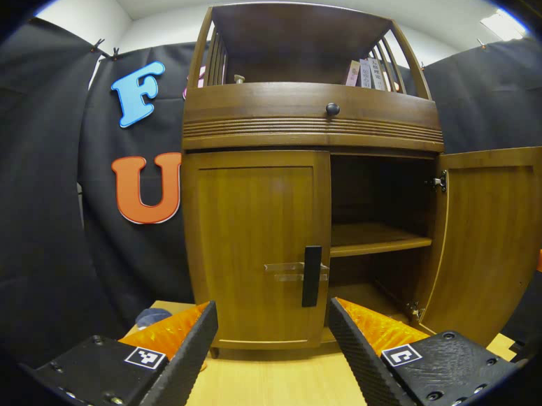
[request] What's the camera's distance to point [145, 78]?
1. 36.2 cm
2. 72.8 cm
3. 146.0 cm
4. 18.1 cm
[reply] 2
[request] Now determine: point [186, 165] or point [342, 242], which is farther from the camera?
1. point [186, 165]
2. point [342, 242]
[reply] 2
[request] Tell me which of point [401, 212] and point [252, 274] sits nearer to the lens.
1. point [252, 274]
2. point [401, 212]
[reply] 1
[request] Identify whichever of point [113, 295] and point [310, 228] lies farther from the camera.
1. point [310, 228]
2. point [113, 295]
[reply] 2
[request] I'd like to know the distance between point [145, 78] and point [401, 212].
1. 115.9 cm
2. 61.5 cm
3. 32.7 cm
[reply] 1
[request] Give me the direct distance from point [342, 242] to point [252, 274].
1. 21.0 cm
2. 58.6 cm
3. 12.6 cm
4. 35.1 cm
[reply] 1
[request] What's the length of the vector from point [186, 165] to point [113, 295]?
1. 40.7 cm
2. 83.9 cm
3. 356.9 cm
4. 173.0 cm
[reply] 2
